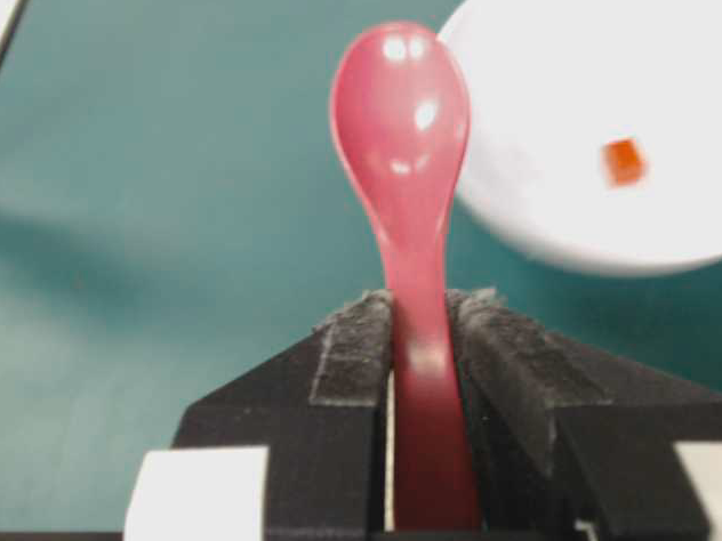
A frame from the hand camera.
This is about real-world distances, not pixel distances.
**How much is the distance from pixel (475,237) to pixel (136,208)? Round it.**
My estimate is 16 cm.

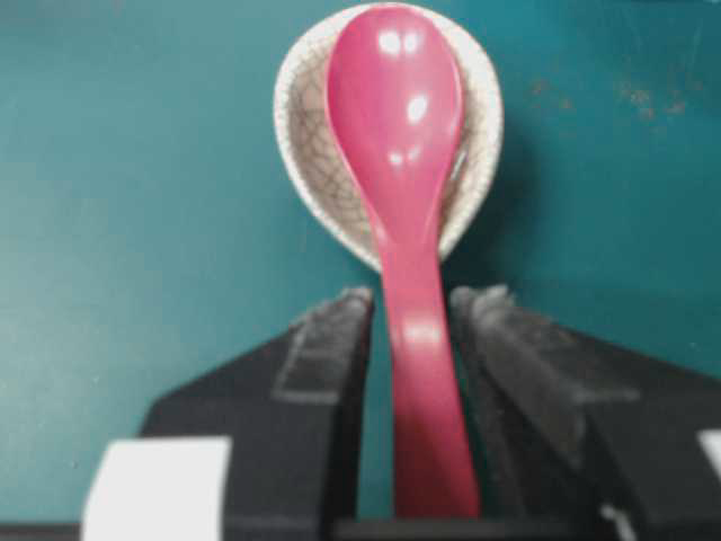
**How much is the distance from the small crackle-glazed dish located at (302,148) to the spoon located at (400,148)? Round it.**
My estimate is 3 cm.

